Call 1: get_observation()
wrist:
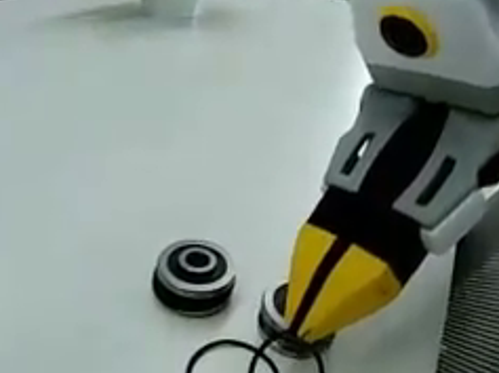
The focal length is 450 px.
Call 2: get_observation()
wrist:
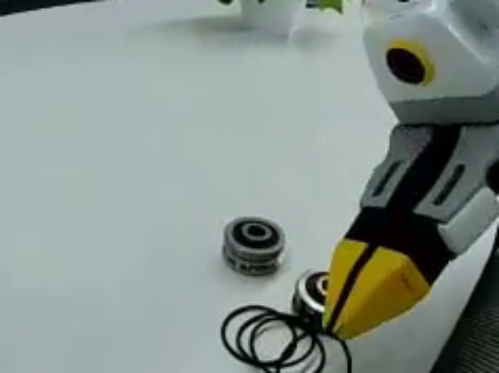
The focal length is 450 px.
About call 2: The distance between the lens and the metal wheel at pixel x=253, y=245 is 0.290 meters.
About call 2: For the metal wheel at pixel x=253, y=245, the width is 0.041 meters.
